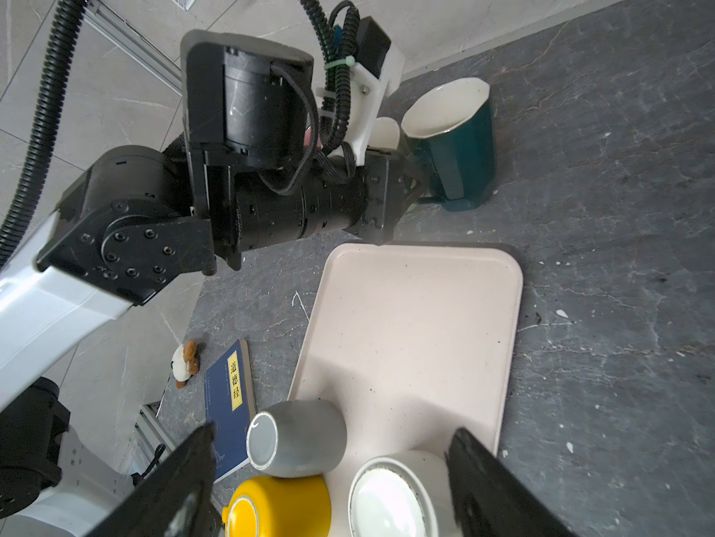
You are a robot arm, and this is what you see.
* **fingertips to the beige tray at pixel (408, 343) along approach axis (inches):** 8.8
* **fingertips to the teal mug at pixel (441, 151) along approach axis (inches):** 9.5
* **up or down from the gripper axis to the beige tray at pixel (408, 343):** down
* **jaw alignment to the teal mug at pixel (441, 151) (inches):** right 3.9, up 2.1
